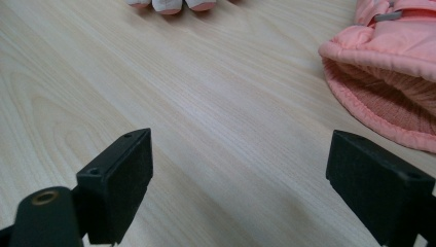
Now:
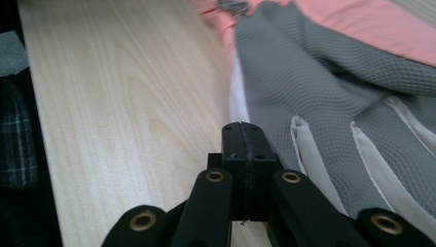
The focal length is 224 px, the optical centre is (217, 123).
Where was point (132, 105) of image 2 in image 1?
[17, 94]
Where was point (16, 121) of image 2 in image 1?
out of view
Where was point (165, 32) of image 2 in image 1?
[44, 36]
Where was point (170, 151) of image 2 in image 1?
[52, 117]
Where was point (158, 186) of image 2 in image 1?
[43, 143]
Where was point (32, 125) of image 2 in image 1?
out of view
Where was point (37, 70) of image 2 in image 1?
out of view
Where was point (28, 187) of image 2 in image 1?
out of view
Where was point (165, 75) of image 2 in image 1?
[46, 66]
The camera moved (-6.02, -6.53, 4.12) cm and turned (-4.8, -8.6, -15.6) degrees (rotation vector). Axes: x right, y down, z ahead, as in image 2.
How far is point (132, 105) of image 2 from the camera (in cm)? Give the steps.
Same point in image 1: (17, 94)
Lens distortion: small
Corrected for the turn = (17, 94) rotated by (4.8, 8.6, 15.6) degrees = (82, 35)
Disparity in y = 35 - 105 = -70 px
Pixels from centre = 35 - 123 = -88 px
Depth = (focal length * move down - pixels from centre * move ahead) / disparity = (224 * (-6.53) - (-88) * 4.12) / (-70) = (-1462.72 - (-362.56)) / (-70) = -1100.16 / (-70) = 15.7 cm
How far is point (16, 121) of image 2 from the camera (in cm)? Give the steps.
Same point in image 1: out of view, so can't triangulate
Depth ≈ 22.2 cm
